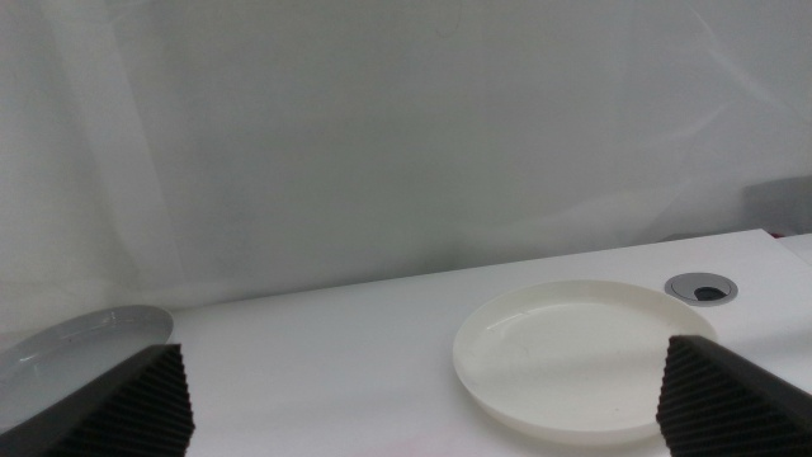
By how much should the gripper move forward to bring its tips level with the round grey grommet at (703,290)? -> Still 14 in.
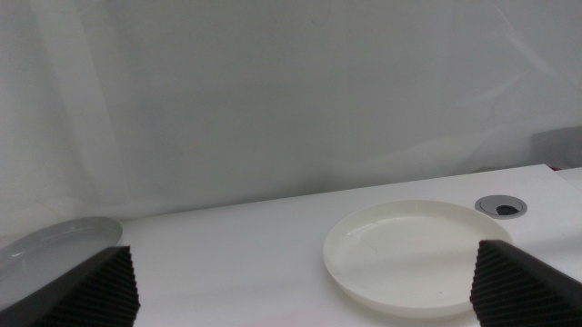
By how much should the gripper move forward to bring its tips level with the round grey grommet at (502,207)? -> Still 14 in.
